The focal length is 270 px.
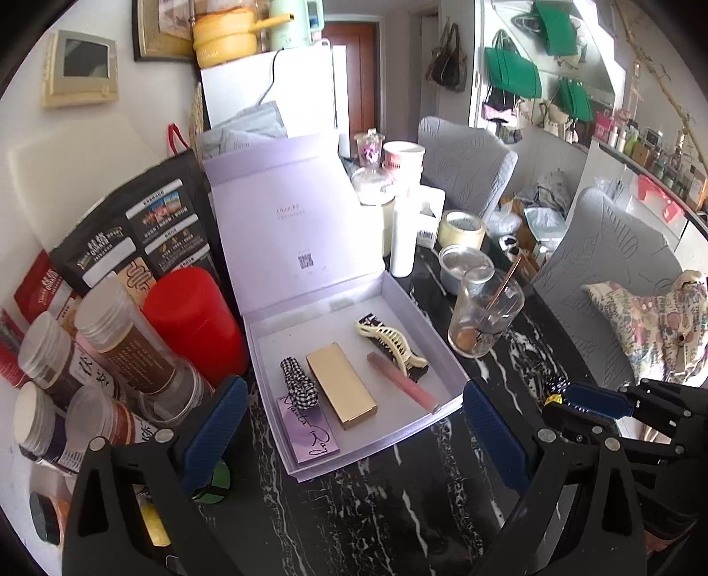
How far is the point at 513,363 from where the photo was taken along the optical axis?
35.3 cm

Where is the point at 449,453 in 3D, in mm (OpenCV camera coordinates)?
(117, 184, 275)

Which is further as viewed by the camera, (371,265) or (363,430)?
(371,265)

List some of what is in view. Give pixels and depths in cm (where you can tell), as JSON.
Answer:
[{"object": "black patterned card", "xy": [416, 372]}, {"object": "black marbled bench", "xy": [398, 510], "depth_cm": 23.3}, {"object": "lilac card", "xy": [310, 432], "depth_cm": 28.4}]

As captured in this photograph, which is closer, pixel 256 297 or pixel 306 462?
pixel 306 462

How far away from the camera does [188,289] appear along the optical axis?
0.859 ft

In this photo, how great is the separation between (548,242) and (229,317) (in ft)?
5.843

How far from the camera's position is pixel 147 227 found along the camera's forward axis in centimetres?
26.4

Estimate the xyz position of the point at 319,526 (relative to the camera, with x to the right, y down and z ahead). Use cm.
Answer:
(-3.6, 24.9, 22.2)

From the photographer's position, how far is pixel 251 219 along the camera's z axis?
0.378m

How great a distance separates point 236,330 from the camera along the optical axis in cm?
33.1

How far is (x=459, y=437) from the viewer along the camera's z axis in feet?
0.944

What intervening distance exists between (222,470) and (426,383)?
0.915ft

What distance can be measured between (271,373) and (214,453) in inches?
11.46

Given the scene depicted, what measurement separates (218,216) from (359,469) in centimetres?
40.0

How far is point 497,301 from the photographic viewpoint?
0.340 meters

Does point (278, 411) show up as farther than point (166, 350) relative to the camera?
Yes

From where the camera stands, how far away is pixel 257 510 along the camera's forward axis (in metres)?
0.230
